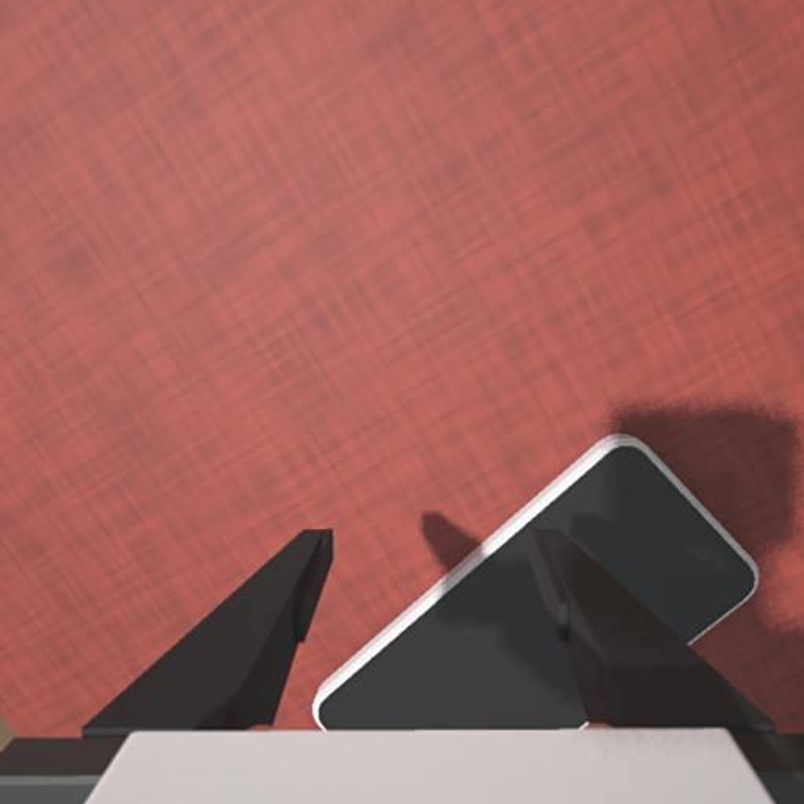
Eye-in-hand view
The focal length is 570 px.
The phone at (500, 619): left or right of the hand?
Confirmed: right.

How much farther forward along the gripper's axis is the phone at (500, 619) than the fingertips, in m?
0.047 metres or so.

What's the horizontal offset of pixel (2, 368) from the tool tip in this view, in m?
0.136 metres left, more or less.

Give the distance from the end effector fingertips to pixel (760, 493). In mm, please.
I estimate 117 millimetres.

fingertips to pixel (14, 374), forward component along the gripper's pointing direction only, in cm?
6.4 centimetres ahead.

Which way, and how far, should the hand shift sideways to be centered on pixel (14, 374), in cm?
13.2 centimetres left, approximately.

